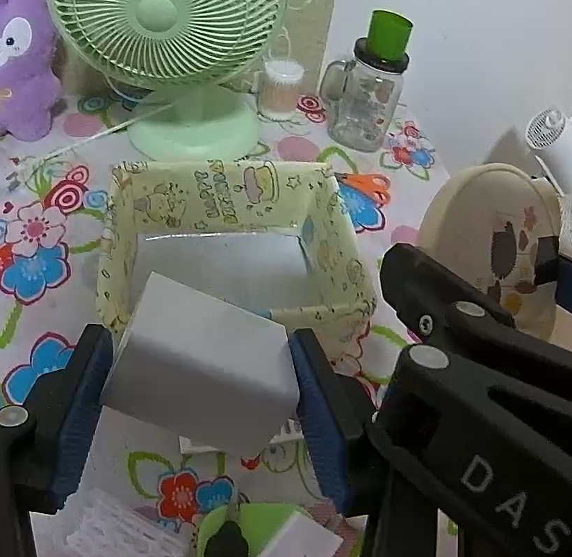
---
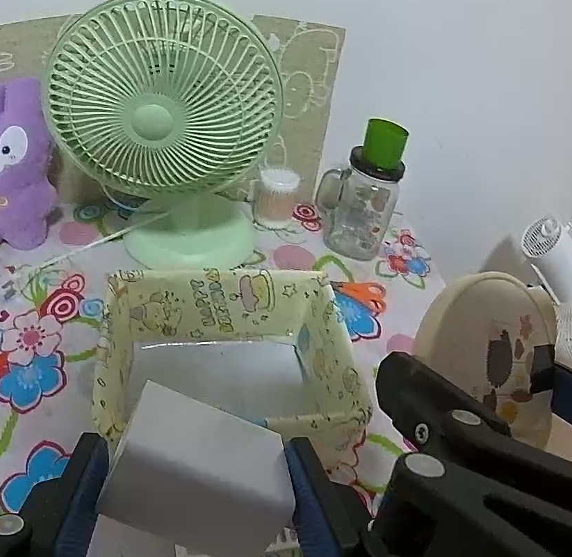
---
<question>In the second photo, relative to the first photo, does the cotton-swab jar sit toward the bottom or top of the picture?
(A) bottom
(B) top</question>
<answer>A</answer>
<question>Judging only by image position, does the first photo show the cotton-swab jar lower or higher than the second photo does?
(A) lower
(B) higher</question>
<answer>B</answer>
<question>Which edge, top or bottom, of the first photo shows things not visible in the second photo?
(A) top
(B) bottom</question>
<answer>B</answer>
